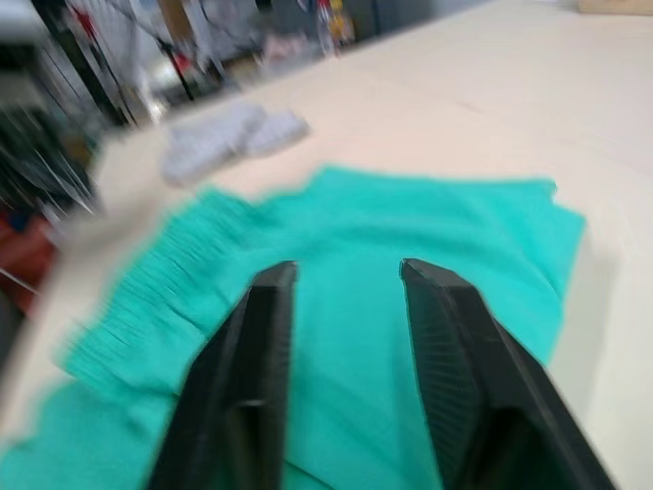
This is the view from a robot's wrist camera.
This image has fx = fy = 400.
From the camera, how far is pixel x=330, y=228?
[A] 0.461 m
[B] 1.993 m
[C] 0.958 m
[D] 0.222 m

[D] 0.222 m

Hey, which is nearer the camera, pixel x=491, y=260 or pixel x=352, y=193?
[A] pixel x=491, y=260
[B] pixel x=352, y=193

[A] pixel x=491, y=260

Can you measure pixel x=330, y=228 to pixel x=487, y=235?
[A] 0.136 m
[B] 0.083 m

[B] 0.083 m

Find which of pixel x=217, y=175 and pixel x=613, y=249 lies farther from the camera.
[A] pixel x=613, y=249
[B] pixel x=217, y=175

[B] pixel x=217, y=175

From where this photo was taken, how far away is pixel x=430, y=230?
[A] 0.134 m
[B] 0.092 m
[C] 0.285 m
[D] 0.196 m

[D] 0.196 m

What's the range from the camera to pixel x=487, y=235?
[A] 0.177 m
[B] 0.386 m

[A] 0.177 m

